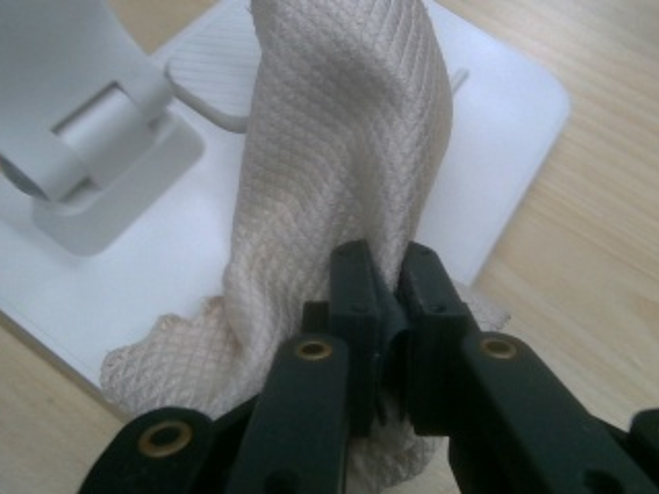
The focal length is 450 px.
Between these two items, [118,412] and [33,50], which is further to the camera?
[118,412]

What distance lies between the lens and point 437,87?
0.10 m

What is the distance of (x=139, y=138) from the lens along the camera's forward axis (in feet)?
0.40

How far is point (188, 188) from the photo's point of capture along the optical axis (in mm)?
130

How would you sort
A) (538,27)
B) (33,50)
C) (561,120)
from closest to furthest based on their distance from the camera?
(33,50) → (561,120) → (538,27)

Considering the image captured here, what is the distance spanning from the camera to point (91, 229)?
12.2cm

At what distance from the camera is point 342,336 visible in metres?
0.07

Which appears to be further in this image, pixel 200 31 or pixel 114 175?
pixel 200 31

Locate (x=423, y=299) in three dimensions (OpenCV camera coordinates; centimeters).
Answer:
(1.6, 0.9, 7.7)

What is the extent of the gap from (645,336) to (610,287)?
0.02 meters

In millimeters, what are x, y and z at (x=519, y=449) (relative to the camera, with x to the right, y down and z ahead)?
(22, 23, 50)

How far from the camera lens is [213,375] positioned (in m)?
0.10

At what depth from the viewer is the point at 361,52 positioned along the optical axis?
88 millimetres

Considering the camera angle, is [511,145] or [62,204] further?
[511,145]

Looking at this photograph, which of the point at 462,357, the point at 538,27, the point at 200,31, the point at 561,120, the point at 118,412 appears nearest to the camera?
the point at 462,357

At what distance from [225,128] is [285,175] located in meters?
0.05

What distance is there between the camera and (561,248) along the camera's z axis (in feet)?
0.49

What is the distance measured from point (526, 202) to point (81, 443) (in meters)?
0.15

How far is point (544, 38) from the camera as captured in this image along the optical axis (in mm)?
192

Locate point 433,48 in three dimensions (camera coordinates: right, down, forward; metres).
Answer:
(0.022, -0.042, 0.095)

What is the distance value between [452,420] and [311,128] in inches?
2.50

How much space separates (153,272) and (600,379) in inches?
5.27

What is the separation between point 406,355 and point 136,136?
92 millimetres
